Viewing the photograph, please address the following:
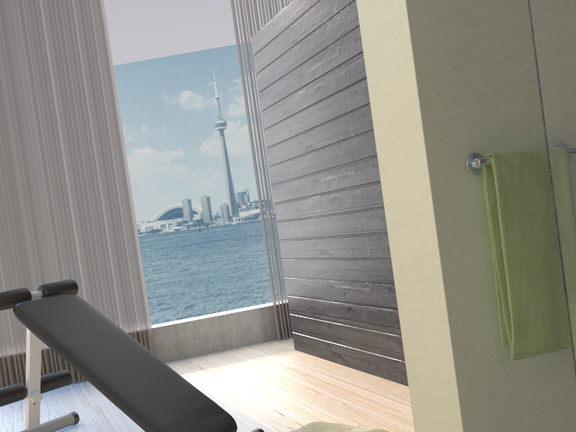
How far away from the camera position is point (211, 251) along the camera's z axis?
34.8m

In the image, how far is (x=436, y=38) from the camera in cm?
144

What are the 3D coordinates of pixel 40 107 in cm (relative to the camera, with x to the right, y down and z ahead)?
(-165, -72, 467)

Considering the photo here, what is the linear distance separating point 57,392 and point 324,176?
2214mm

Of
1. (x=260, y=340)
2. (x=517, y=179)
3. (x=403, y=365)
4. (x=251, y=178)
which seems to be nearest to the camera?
(x=517, y=179)

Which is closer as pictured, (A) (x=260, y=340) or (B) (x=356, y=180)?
(B) (x=356, y=180)

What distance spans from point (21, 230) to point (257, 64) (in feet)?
6.23

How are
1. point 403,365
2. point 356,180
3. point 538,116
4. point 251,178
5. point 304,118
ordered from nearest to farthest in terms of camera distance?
point 538,116, point 403,365, point 356,180, point 304,118, point 251,178

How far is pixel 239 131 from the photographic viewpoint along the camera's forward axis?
34.5m

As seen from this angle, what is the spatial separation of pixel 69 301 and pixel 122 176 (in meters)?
1.74

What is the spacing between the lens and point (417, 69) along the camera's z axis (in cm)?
142

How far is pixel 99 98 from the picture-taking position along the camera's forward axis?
4.80 m

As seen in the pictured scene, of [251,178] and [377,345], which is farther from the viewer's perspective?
[251,178]

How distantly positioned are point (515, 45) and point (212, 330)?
3905mm

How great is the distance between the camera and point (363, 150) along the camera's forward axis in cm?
348

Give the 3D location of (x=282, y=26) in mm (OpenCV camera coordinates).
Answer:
(-34, -1140, 4224)

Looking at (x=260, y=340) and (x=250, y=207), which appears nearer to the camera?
(x=260, y=340)

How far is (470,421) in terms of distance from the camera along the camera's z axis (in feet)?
4.65

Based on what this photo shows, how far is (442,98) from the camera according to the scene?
1434 mm

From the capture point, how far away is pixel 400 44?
1.45 meters

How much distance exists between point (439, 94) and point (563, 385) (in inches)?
27.5

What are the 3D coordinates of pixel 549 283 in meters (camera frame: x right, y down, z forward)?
(0.55, 0.14, 1.43)

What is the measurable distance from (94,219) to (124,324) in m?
0.75
